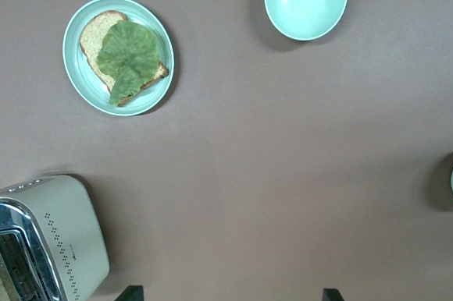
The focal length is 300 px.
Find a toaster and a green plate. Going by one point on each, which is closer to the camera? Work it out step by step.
Toaster: pixel (55, 260), depth ≈ 49.3 cm
Green plate: pixel (89, 86), depth ≈ 56.4 cm
Comparison: 49.3 < 56.4
Closer to the camera: toaster
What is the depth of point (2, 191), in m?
0.50
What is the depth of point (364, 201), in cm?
63.9
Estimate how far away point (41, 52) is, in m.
0.56
